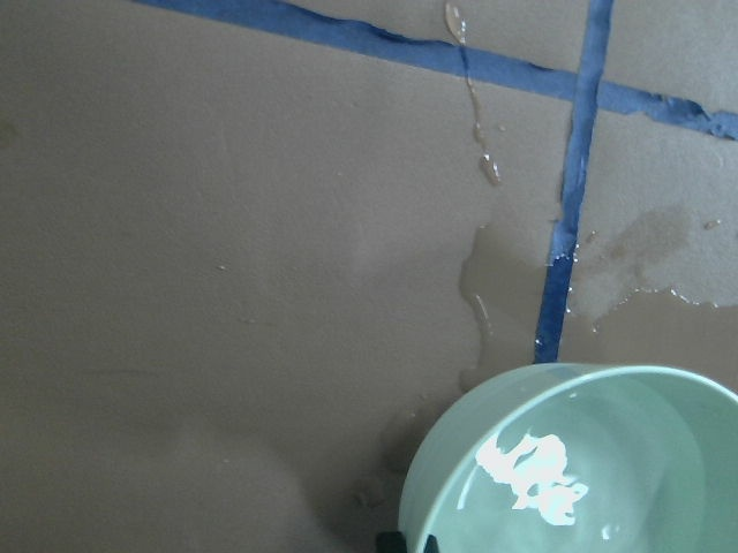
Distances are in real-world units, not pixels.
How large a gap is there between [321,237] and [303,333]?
0.101 ft

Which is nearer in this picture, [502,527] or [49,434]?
[49,434]

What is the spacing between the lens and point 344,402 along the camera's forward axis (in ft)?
0.58

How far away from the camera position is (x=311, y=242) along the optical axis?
0.17 metres

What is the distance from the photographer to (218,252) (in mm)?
162

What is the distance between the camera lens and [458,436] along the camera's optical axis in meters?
0.15

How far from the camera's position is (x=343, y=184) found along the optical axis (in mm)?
169

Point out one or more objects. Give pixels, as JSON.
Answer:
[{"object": "little water", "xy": [537, 471]}]

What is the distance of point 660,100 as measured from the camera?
0.20 m

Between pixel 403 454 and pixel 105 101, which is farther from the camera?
pixel 403 454

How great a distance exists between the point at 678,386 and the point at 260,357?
13.3 cm

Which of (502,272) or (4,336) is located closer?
(4,336)

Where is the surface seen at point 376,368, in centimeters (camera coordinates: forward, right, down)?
(17.8, 0.2, 2.9)

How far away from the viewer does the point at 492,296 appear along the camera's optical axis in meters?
0.19

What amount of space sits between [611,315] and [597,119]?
0.233ft

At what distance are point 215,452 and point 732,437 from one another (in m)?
0.17

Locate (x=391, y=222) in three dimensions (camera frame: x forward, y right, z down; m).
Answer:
(0.174, 0.007, -0.018)

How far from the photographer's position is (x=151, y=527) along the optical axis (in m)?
0.17
